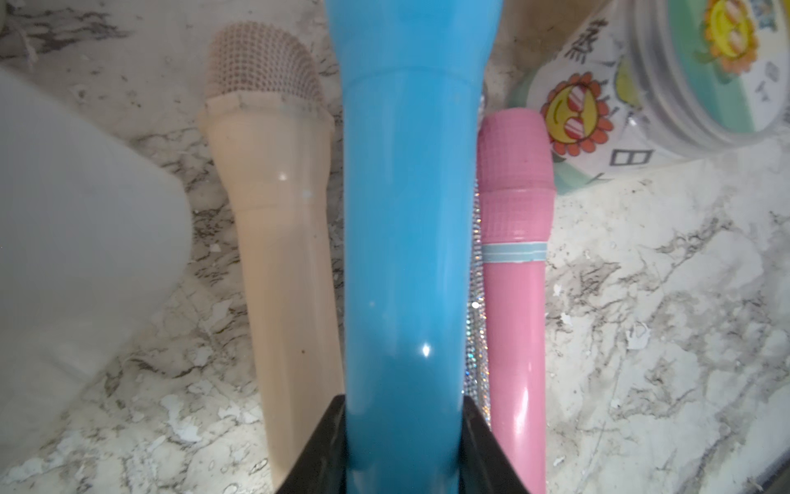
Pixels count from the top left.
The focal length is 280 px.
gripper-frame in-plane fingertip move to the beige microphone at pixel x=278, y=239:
4.5 cm left, 4.5 cm up.
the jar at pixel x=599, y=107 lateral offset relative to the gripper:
8.7 cm right.
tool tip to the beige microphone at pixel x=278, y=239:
7.1 cm.
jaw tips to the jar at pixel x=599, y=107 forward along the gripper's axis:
7.1 cm.
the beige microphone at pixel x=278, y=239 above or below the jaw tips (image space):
Above.
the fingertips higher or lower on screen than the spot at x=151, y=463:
Higher.
